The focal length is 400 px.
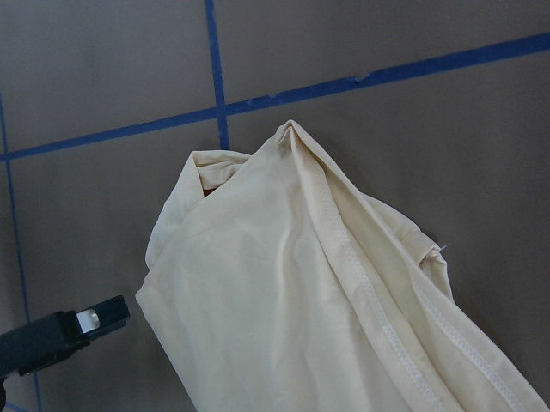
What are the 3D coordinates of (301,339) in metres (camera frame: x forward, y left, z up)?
(0.317, -0.020, -0.108)

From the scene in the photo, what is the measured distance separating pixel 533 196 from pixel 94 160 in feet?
1.40

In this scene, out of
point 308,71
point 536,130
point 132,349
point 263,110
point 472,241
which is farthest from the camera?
point 132,349

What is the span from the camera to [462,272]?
262 millimetres

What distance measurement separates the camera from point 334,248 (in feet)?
0.97

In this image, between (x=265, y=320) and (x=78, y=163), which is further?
(x=78, y=163)

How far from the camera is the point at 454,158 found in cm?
25.6

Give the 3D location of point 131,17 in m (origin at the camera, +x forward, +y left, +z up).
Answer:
(0.405, 0.148, 0.192)

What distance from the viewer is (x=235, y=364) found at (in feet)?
1.15

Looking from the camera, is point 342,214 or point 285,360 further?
point 285,360

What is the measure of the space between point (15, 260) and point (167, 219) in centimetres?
36.1

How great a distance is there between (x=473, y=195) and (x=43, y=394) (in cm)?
63.4

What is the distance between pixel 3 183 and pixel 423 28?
0.60 meters

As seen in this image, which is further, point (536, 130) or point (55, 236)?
point (55, 236)

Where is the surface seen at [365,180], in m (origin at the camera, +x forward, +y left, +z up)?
(0.292, -0.066, 0.018)

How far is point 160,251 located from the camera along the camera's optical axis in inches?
14.92

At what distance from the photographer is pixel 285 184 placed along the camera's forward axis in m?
0.31

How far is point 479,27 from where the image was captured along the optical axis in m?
0.24

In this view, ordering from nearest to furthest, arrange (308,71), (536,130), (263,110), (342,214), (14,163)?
(536,130)
(342,214)
(308,71)
(263,110)
(14,163)

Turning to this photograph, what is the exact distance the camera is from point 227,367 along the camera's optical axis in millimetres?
354

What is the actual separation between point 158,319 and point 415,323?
250mm

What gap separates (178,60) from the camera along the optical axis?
0.38m

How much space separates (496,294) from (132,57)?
0.39 meters
